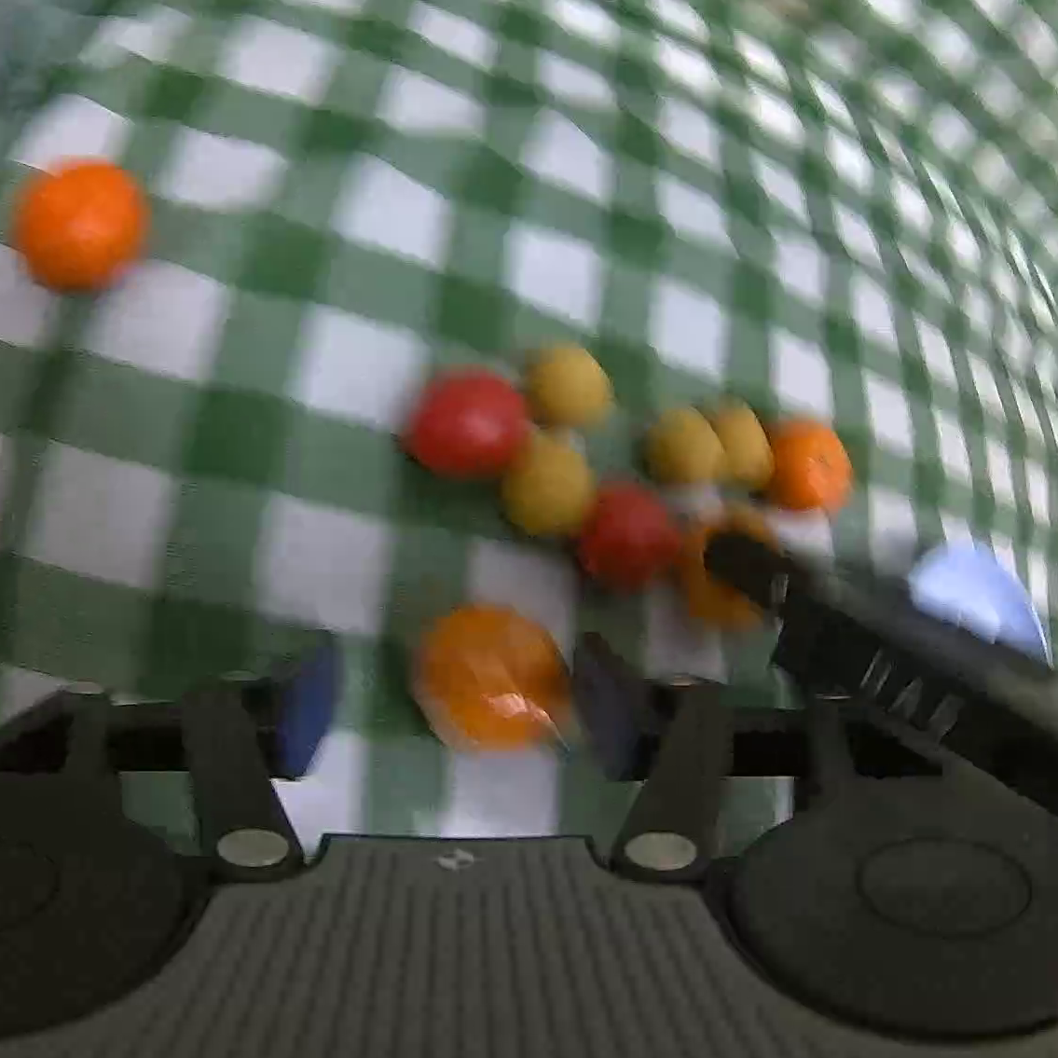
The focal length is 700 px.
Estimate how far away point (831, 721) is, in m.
0.080
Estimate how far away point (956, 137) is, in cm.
38.1
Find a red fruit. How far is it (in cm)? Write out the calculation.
Location: (467, 431)
Endpoints: (442, 474), (497, 376)
Span in the image = sqrt((497 - 442)**2 + (474 - 376)**2) = 112 px
Physical span ~ 3.1 cm
Distance = focal length * physical span / span in the image = 700 * 3.1 / 112 = 19.4 cm
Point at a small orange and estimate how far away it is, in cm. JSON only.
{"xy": [84, 215], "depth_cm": 15.5}
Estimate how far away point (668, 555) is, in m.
0.203
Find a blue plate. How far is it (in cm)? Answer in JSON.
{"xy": [964, 586], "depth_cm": 26.3}
